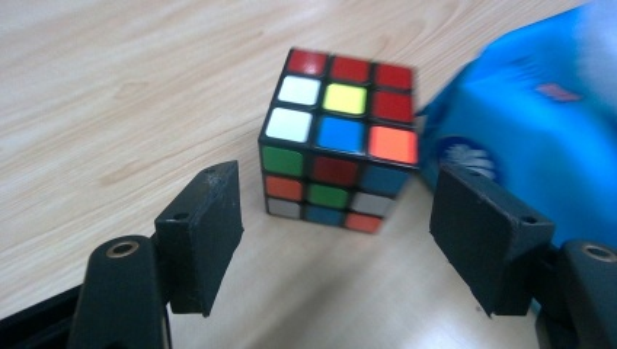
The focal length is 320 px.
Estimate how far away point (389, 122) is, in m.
0.12
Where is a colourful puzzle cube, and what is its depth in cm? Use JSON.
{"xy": [339, 138], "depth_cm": 11.2}
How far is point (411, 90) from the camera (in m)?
0.13
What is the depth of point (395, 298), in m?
0.14
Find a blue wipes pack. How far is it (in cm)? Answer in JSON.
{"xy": [520, 125], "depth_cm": 11.6}
